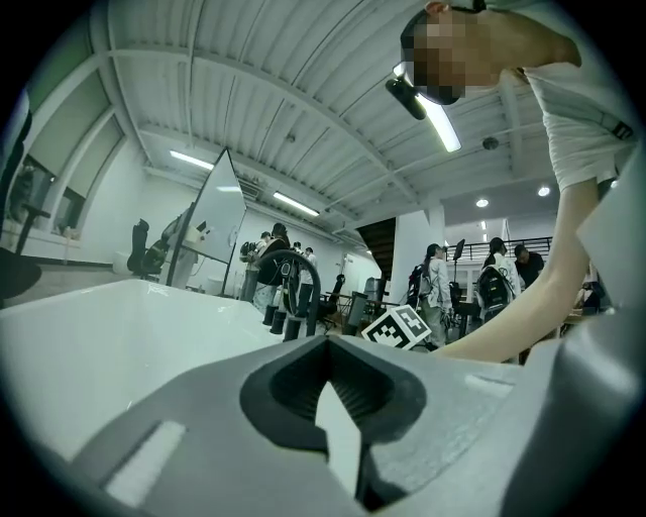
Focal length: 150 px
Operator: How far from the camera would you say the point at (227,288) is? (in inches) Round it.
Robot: 130 in.
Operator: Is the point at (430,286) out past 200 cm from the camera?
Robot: No.
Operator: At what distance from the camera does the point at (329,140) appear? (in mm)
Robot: 1935 mm.
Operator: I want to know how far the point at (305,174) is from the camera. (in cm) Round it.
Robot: 278 cm.
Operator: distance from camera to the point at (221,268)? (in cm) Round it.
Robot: 323 cm.
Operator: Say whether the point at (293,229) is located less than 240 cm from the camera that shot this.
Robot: No.
